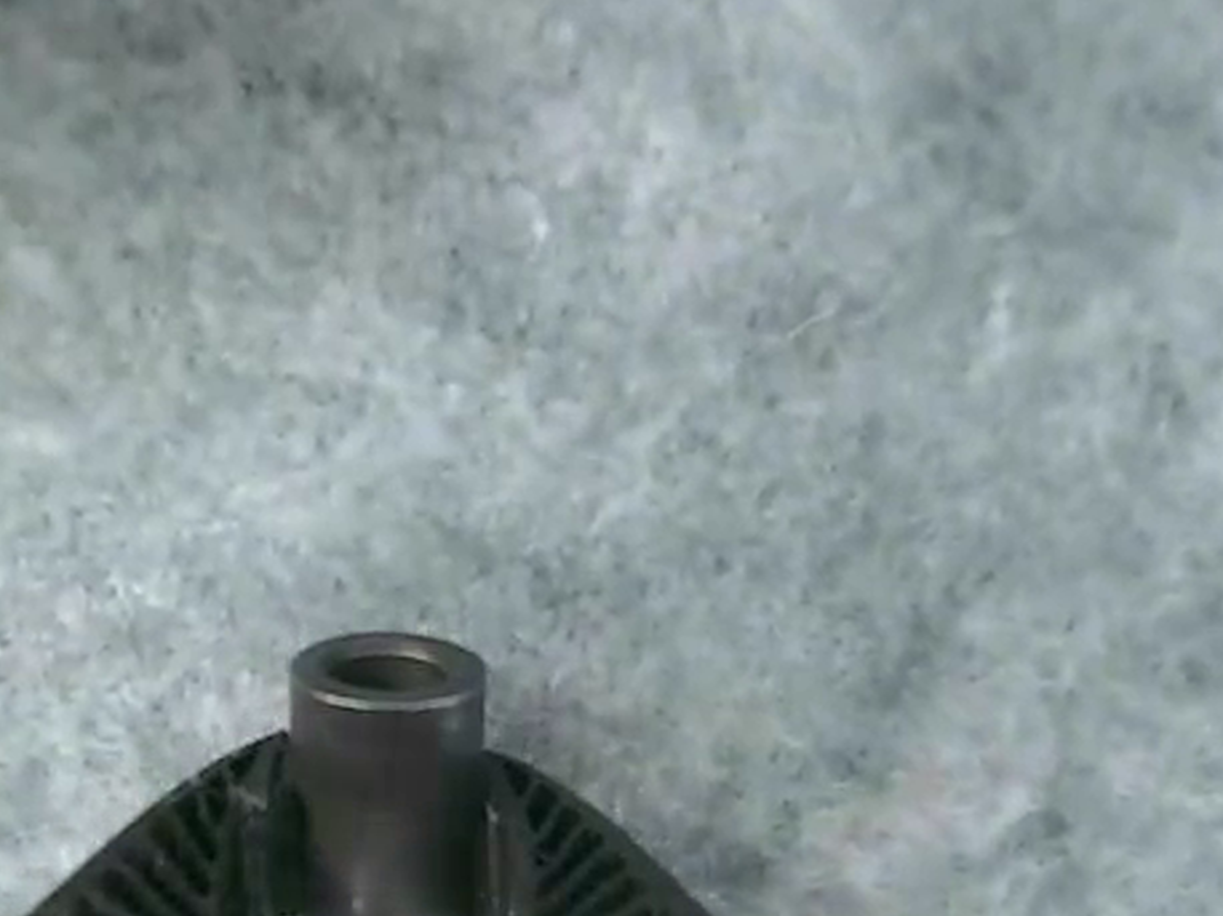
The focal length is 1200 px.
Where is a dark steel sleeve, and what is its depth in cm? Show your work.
Pixel: (388, 706)
Endpoints: (308, 834), (476, 834)
Size in the image = 476 - 308 = 168 px
True size ≈ 1.6 cm
Depth = focal length × true size / size in the image = 1200 × 1.6 / 168 = 11.4 cm
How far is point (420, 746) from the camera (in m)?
0.11
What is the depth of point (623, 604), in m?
0.13
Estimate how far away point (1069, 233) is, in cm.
12.5
